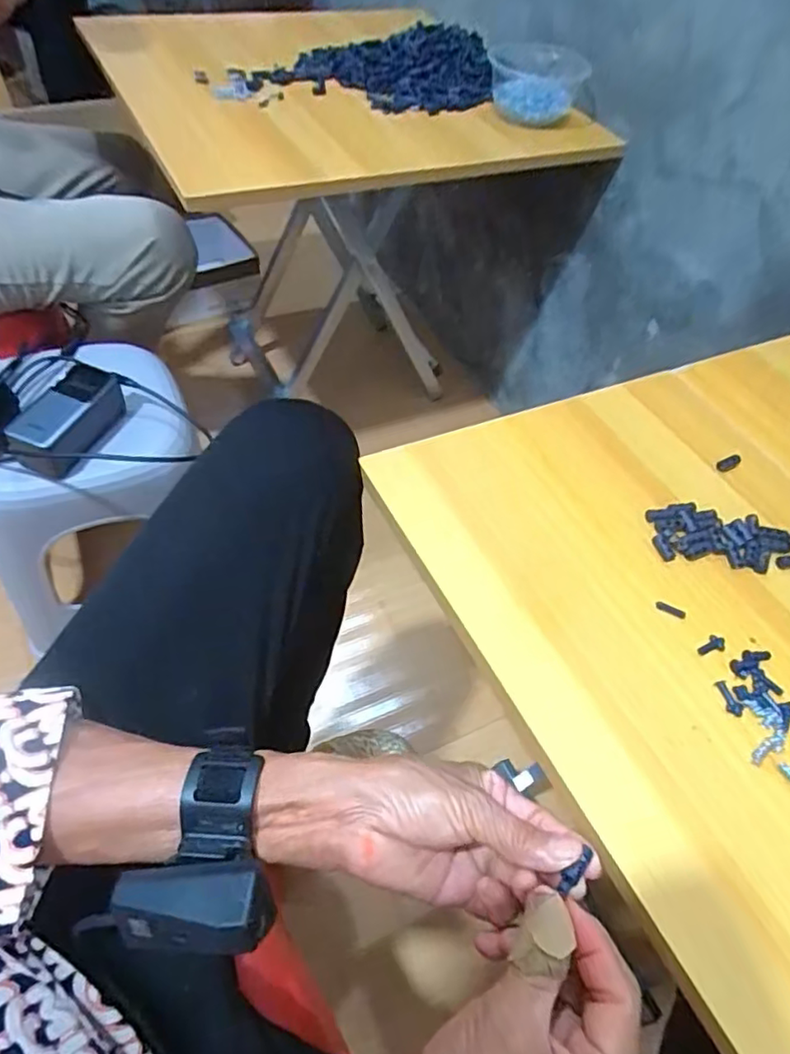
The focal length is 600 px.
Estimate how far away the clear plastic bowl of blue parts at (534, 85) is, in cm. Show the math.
Endpoints: (492, 73), (591, 73)
Actual size ≈ 13.5 cm
Apparent size = 591 − 492 = 99 px
Distance from the camera = focal length × actual size ÷ apparent size = 600 × 13.5 ÷ 99 = 81.8 cm
